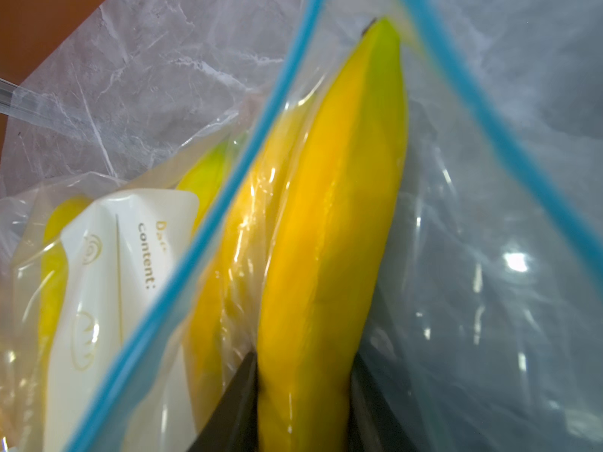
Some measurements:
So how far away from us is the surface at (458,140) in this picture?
0.095 m

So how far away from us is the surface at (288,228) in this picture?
0.078 m

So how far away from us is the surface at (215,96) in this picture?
0.168 m

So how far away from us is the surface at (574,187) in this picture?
0.078 m

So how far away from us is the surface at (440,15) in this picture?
0.103 m

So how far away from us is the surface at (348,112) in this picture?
0.073 m

